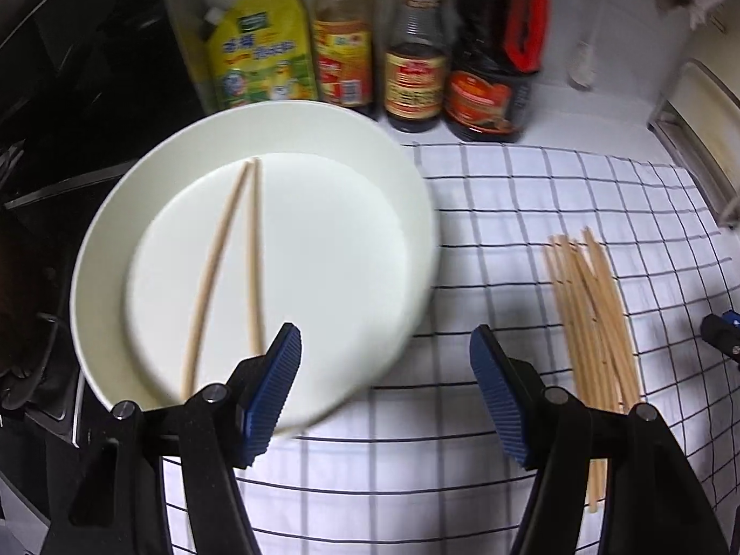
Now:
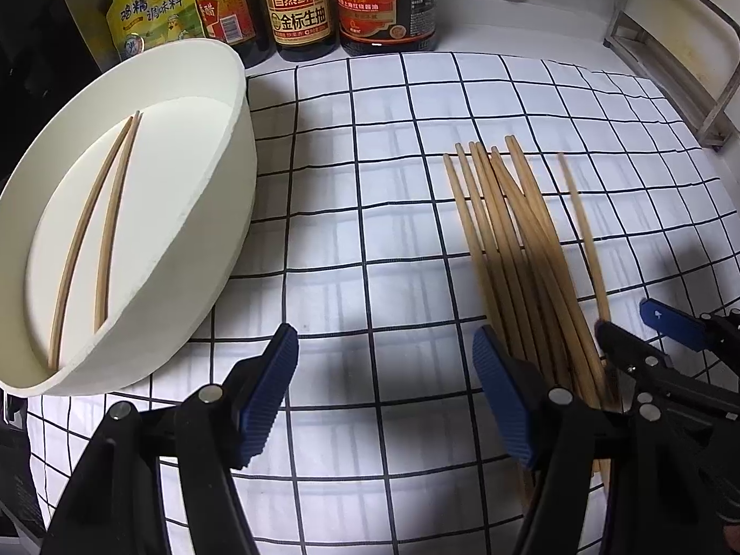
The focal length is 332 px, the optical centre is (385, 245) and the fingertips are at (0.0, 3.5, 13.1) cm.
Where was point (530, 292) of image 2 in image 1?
[599, 352]
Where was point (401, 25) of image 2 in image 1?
[506, 120]
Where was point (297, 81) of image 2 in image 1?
[419, 159]
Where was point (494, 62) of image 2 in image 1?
[573, 159]
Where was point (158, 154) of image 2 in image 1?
[296, 209]
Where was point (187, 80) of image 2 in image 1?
[320, 140]
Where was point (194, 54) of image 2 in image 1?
[334, 119]
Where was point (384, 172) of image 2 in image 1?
[500, 257]
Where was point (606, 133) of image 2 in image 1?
[650, 224]
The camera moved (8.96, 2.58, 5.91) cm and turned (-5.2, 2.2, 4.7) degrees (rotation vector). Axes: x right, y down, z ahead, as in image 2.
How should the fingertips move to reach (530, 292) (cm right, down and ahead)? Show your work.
Same point in image 1: (599, 352)
Lens distortion: too large to triangulate
Depth ≈ 17.7 cm
Right of the camera ≈ 8.4 cm
Down from the camera ≈ 2.7 cm
From the fingertips = (right, down, depth) - fingertips = (8.4, 2.7, 17.7) - (0.0, 3.5, 13.1) = (8.4, -0.8, 4.6) cm
Between the fingers? no
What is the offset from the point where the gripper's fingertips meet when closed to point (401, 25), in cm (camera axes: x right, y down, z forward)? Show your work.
Same point in image 1: (506, 120)
Lens distortion: too large to triangulate
Depth ≈ 25.2 cm
Right of the camera ≈ 1.4 cm
Down from the camera ≈ -20.0 cm
From the fingertips = (right, down, depth) - fingertips = (1.4, -20.0, 25.2) - (0.0, 3.5, 13.1) = (1.4, -23.5, 12.1) cm
Between the fingers? no
